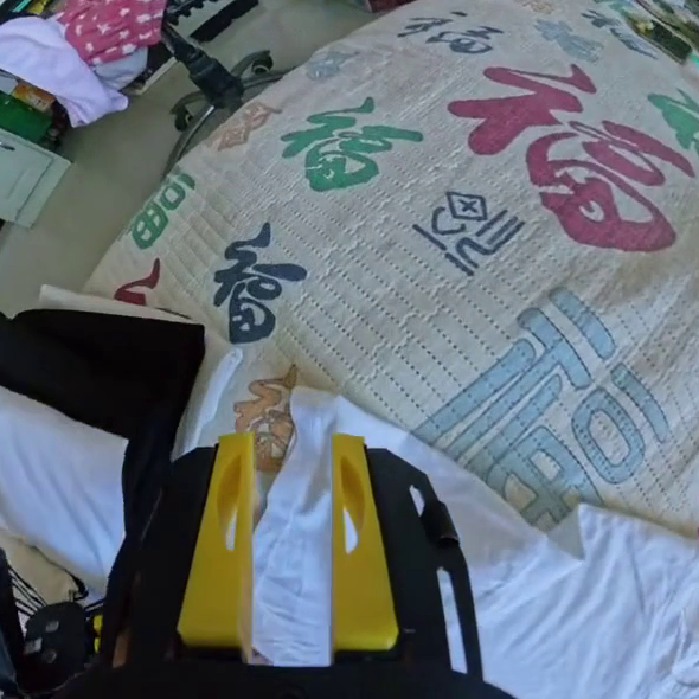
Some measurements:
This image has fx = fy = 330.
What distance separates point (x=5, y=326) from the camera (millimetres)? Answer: 171 mm.
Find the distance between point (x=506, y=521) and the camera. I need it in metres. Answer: 0.156 m.
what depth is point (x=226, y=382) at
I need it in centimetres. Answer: 20.8 cm.
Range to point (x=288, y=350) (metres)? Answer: 0.206 m.
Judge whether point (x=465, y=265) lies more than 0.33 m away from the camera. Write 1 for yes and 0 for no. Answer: 0
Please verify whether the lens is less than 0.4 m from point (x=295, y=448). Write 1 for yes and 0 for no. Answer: 1
